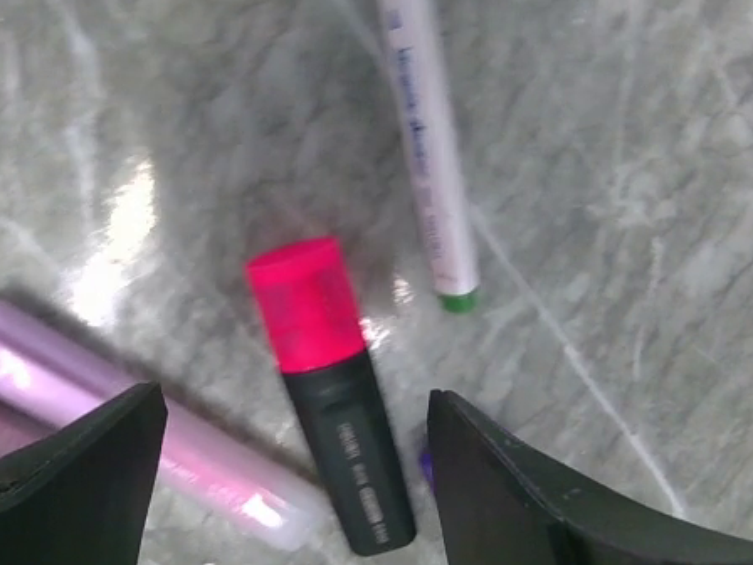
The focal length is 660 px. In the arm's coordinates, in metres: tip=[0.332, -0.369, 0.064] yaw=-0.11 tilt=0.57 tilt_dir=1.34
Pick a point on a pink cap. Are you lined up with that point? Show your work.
Pink cap: at (306, 298)
Spot straight below the gripper: (290, 350)
Gap right in the picture ≈ 0.004 m
Gap up in the picture ≈ 0.015 m
Picture right, in the arm's axes = (cos(yaw), sin(yaw)) = (cos(-0.11), sin(-0.11)) = (0.994, -0.110)
Picture up, in the arm's axes = (-sin(yaw), cos(yaw)) = (0.110, 0.994)
Move = gap right × picture right + gap up × picture up = 0.004 × (0.994, -0.110) + 0.015 × (0.110, 0.994) = (0.006, 0.014) m
Target = tip + move = (0.332, -0.369) + (0.006, 0.014) = (0.338, -0.355) m
Distance to move = √(0.006² + 0.014²) = 0.015 m
Lined up (within 0.02 m)? 0.015 < 0.02, so yes
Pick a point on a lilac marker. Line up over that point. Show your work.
Lilac marker: at (17, 360)
Spot straight below the gripper: (290, 350)
Gap right in the picture ≈ -0.073 m
Gap up in the picture ≈ -0.002 m
Picture right, in the arm's axes = (cos(yaw), sin(yaw)) = (cos(-0.11), sin(-0.11)) = (0.994, -0.110)
Picture up, in the arm's axes = (-sin(yaw), cos(yaw)) = (0.110, 0.994)
Move = gap right × picture right + gap up × picture up = -0.073 × (0.994, -0.110) + (-0.002) × (0.110, 0.994) = (-0.073, 0.006) m
Target = tip + move = (0.332, -0.369) + (-0.073, 0.006) = (0.259, -0.363) m
Distance to move = √((-0.073)² + 0.006²) = 0.073 m
Already lined up (within 0.02 m)? 0.073 ≥ 0.02, so no
